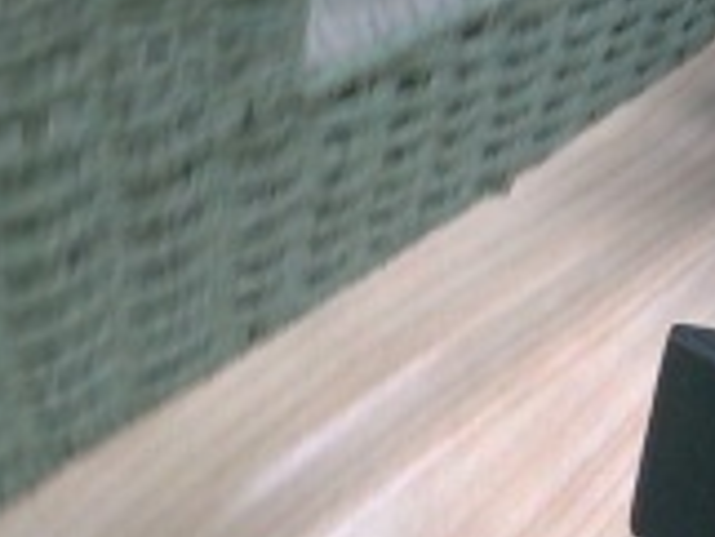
Q1. the depth at the surface at (242, 357)?
A) 409 mm B) 238 mm
A1. B

Q2. how far away is the surface at (677, 437) from the camera in this shot
A) 195 mm B) 99 mm
A2. B

Q3. distance the surface at (330, 499) and the surface at (99, 166)
A) 63 mm B) 95 mm
A3. B

Q4. What distance separates the surface at (99, 166) from the camera?
A) 475 mm B) 279 mm C) 807 mm D) 164 mm
A4. D

Q5. Can you tell how much farther the camera is from the surface at (330, 499) than from the surface at (55, 277)?
A) 30 mm B) 105 mm C) 46 mm D) 70 mm
A5. C

Q6. Any idea how far the surface at (55, 277) is from the surface at (619, 326)?
A) 244 mm B) 566 mm C) 372 mm D) 161 mm
A6. D

Q7. Let me know the depth of the surface at (619, 326).
A) 273 mm B) 538 mm C) 1061 mm D) 138 mm
A7. A

